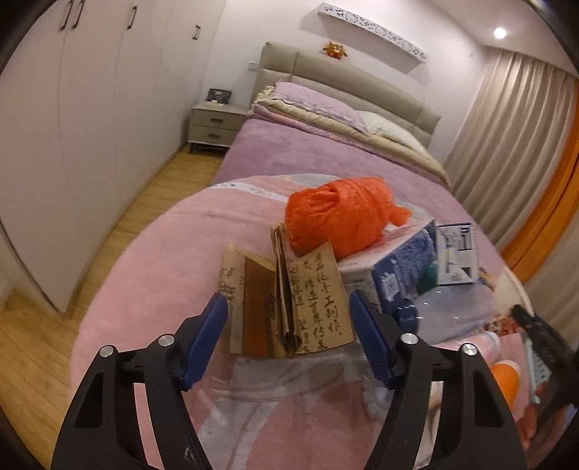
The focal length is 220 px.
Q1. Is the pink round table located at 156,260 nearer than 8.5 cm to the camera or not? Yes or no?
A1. No

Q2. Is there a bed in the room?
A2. Yes, there is.

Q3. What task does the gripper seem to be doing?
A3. It seems to be reaching for or handling the brown item on the cluttered pink surface.

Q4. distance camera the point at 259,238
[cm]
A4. 20.8 cm

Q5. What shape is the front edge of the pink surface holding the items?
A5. Curved and rounded

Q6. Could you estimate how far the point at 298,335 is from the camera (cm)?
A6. 13.5 cm

